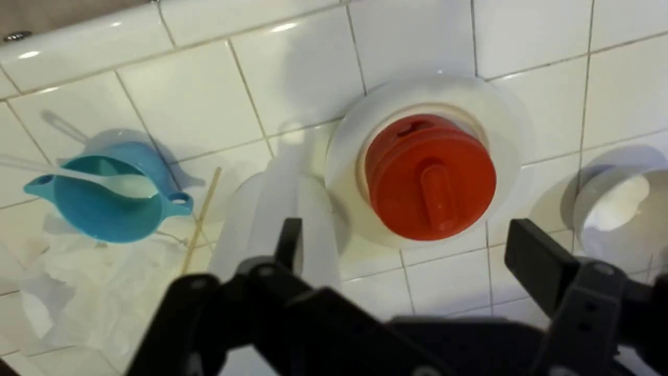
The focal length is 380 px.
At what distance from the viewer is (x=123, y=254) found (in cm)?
43.4

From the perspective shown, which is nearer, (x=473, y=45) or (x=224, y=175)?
(x=473, y=45)

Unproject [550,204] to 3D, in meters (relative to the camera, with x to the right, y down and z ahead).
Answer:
(0.265, 0.019, 0.472)

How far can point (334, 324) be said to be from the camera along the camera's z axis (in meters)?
0.086

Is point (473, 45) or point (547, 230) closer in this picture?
point (473, 45)

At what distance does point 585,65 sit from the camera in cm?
38.3

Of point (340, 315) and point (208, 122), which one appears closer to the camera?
point (340, 315)

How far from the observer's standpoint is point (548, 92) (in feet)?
1.300

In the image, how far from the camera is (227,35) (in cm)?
34.7

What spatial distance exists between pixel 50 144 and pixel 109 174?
82mm

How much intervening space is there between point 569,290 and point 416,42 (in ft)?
1.019

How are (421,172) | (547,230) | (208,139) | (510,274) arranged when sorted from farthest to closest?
(510,274) > (547,230) > (208,139) > (421,172)

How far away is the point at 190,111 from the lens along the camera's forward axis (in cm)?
38.0

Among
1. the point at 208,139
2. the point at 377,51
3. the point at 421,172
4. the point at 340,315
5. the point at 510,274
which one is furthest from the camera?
the point at 510,274

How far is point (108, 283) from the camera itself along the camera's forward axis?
431 mm

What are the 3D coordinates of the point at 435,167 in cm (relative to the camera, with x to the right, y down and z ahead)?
(8.6, -1.9, 33.0)

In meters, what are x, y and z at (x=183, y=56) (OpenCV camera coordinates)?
(-0.140, -0.123, 0.353)

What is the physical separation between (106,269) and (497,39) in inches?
19.36

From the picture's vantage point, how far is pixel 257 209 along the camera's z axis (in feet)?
1.153

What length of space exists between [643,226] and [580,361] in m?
0.503

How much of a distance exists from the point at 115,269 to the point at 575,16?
53.9 centimetres

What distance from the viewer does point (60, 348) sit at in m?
0.535

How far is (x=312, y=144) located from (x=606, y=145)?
1.089ft
